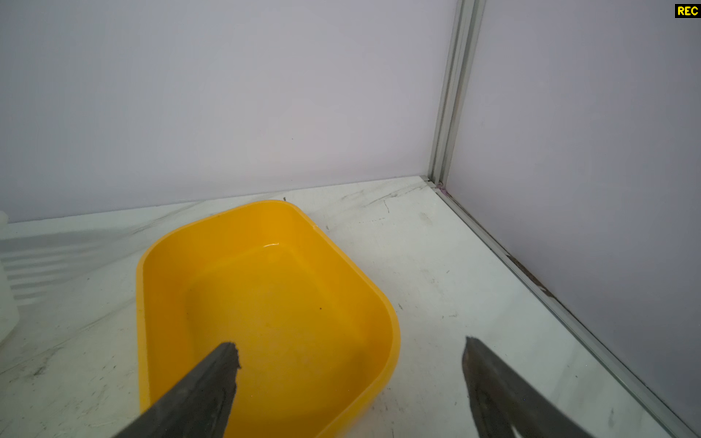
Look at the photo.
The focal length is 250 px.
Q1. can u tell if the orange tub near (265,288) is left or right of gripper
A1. Left

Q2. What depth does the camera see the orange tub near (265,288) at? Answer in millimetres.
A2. ~282 millimeters

